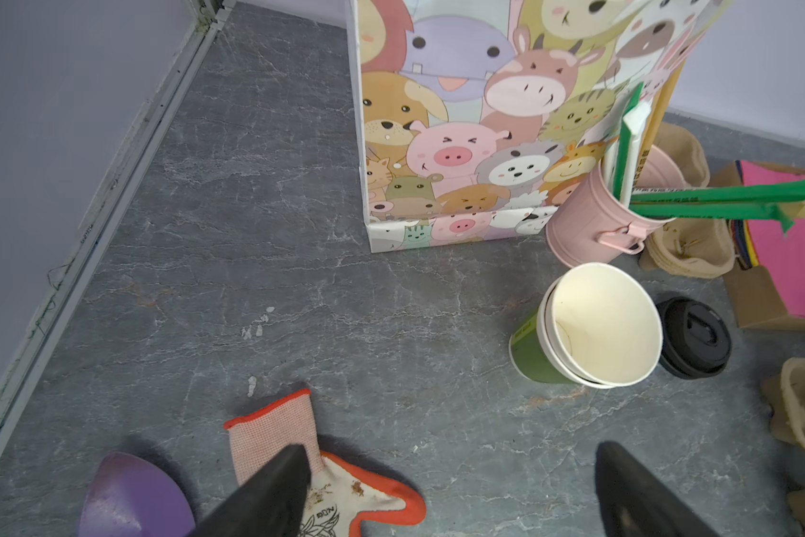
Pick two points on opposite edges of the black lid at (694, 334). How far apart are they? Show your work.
Physical span ≈ 8.2 cm
Opposite edges: (693, 300), (696, 377)
Span in pixels = √((696 - 693)² + (377 - 300)²) = 77 px
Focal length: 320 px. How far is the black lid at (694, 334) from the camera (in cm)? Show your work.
Distance from the camera = focal length × physical span / span in pixels = 320 × 8.2 / 77 = 34.1 cm
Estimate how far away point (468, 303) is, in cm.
36.0
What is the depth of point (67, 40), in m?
0.32
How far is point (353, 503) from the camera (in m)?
0.26
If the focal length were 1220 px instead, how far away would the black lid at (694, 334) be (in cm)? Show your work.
Distance from the camera = focal length × physical span / span in pixels = 1220 × 8.2 / 77 = 129.9 cm
